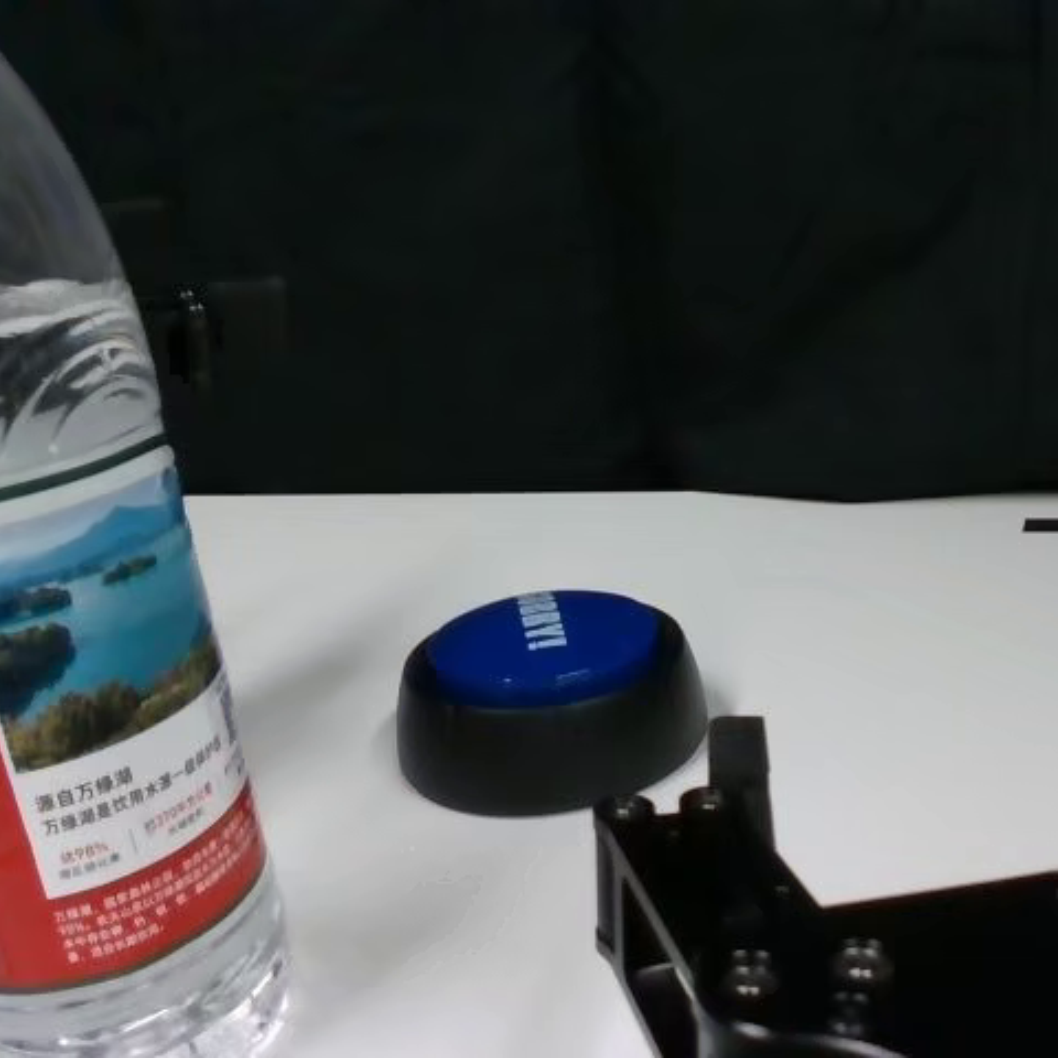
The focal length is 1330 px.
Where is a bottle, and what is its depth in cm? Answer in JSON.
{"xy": [126, 891], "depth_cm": 23.5}
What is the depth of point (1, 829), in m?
0.22
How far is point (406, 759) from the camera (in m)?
0.36
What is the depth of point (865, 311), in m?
0.54
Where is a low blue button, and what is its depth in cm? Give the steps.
Position in the image: (543, 649)
Endpoints: (431, 661), (657, 638)
Apparent span = √((657 − 431)² + (661 − 638)²) = 227 px
True span ≈ 6.2 cm
Distance from the camera = focal length × true span / apparent span = 1330 × 6.2 / 227 = 36.3 cm
